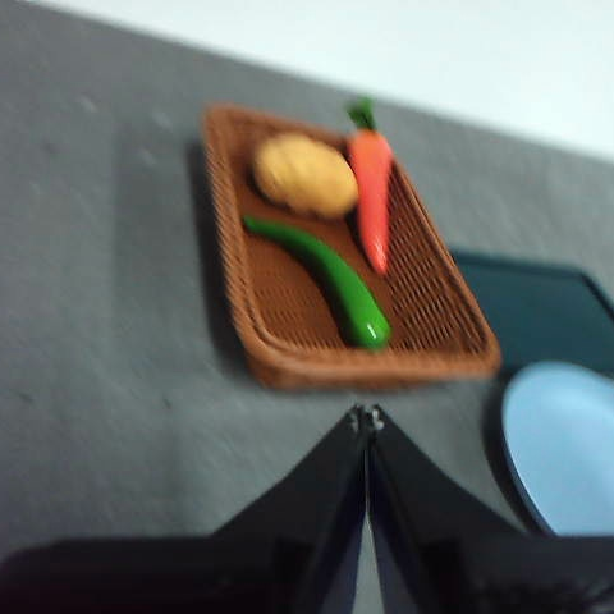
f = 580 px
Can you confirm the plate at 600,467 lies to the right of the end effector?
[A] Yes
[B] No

[A] Yes

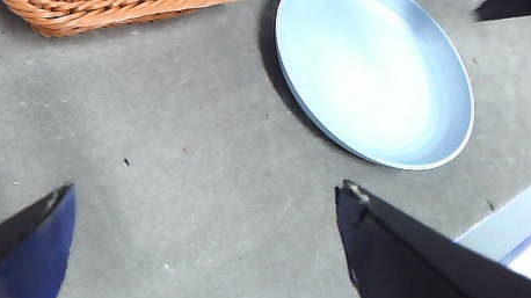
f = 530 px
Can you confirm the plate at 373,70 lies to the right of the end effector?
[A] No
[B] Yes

[B] Yes

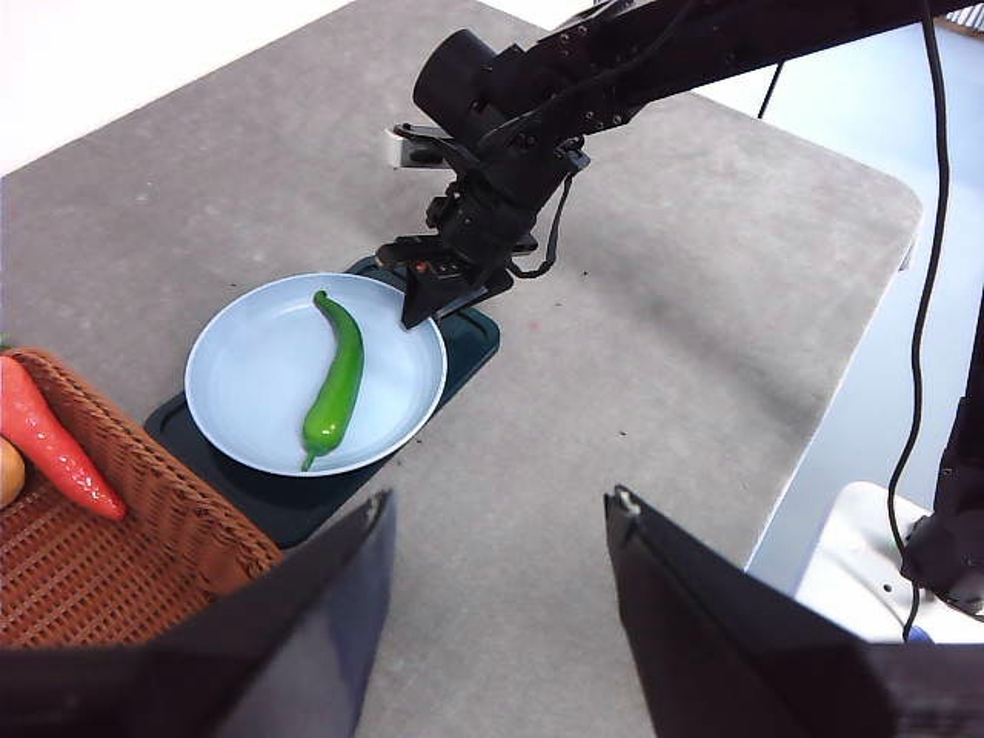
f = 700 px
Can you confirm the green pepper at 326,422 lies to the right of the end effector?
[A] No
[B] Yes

[A] No

